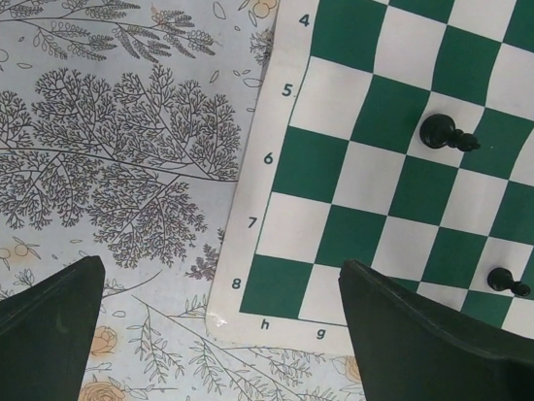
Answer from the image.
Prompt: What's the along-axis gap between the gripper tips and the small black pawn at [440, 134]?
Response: 10.1 centimeters

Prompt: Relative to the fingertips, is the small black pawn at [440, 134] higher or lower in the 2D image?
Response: higher

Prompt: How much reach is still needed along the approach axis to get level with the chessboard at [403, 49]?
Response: 13.3 centimeters

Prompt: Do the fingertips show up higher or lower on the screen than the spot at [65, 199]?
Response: lower

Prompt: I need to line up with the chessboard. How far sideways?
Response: 9.7 centimeters right

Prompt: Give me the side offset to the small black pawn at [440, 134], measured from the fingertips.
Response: 12.0 centimeters right

